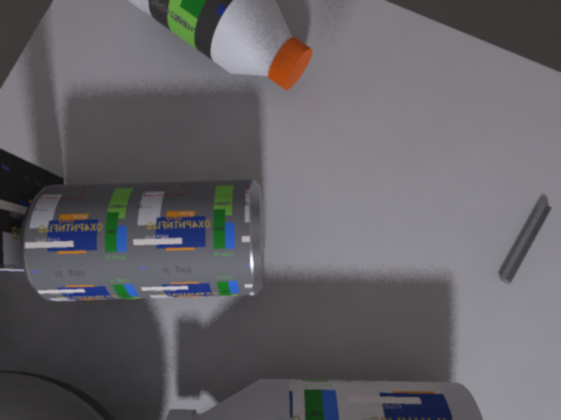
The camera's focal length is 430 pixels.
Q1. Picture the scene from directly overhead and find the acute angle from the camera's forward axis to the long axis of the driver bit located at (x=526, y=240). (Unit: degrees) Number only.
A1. 31

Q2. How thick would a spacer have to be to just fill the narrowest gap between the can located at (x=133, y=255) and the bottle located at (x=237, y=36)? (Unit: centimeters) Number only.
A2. 6.4

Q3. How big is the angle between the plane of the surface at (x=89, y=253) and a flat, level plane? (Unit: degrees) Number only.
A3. 16

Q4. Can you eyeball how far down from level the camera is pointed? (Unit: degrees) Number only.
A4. 81

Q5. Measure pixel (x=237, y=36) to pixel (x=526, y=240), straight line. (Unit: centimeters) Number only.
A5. 22.0

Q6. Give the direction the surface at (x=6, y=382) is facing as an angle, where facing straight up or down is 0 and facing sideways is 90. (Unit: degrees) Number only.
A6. 57

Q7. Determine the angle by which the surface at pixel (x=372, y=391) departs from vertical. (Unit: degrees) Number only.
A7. 21

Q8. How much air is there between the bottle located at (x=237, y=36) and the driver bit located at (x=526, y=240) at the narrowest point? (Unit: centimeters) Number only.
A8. 17.8

